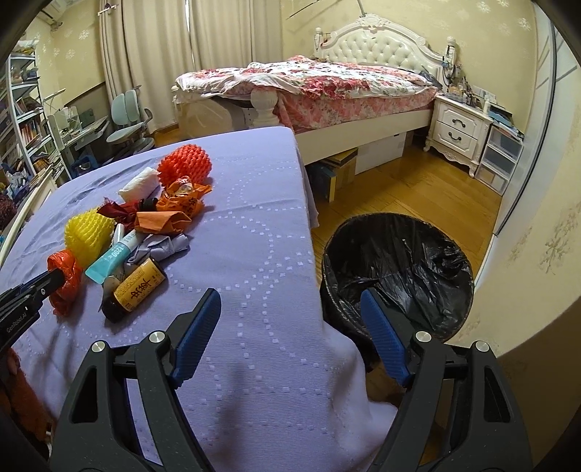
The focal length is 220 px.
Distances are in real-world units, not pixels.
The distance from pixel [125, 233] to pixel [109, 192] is 19.9 centimetres.
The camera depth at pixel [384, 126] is 117.8 centimetres.
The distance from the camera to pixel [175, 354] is 6.4 centimetres.
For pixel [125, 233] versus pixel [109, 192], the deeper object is pixel [109, 192].
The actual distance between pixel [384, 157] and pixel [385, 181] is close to 24.0 centimetres.
